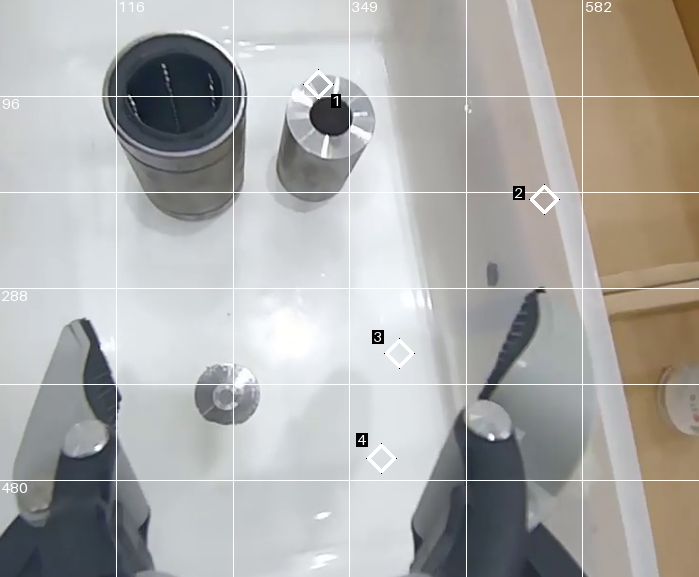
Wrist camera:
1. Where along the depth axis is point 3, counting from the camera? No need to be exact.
9 in
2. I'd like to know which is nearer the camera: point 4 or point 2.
point 2
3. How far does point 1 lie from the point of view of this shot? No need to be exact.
8 in
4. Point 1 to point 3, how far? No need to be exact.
5 in
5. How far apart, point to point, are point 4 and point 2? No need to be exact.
6 in
